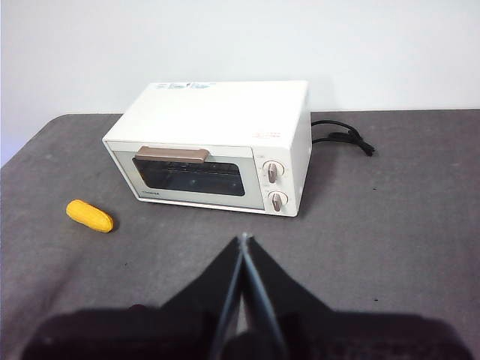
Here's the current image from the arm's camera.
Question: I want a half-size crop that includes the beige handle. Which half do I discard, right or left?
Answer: right

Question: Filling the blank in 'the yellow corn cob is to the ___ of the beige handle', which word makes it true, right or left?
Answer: left

